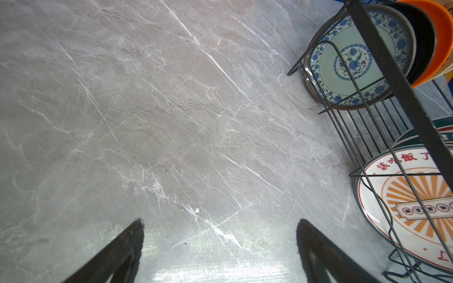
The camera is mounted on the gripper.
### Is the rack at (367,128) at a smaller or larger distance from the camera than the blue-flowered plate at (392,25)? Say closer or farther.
Farther

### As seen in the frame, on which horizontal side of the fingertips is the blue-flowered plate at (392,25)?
Right

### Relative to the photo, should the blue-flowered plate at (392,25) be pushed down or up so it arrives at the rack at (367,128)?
Down

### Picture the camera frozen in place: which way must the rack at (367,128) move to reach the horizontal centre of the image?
Left

